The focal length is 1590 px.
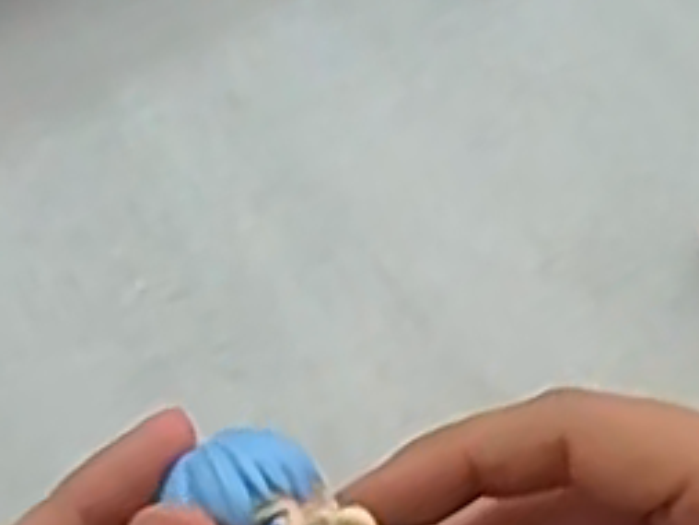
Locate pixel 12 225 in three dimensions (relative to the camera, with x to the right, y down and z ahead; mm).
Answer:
(-75, -8, 355)

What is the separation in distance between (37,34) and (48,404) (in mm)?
99

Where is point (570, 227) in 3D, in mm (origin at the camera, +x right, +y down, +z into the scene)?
(49, -8, 352)

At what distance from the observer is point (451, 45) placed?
379 millimetres

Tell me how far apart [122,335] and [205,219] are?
0.034 metres

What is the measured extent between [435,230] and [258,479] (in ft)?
0.361

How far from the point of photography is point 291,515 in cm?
25.7

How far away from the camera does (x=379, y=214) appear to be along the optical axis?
355 mm

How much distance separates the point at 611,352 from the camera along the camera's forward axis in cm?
33.7

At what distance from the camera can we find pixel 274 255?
1.150 ft

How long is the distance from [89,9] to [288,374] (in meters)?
0.112

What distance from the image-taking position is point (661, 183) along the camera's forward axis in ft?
1.163

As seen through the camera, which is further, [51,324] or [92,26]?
[92,26]

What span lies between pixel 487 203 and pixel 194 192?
0.066 meters

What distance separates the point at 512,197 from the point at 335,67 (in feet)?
0.180

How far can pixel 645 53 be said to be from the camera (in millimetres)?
373

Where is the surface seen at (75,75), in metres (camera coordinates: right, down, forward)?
(-0.065, -0.044, 0.376)

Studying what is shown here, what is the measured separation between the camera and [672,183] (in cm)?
35.4

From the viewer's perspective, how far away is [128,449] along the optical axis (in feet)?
0.870
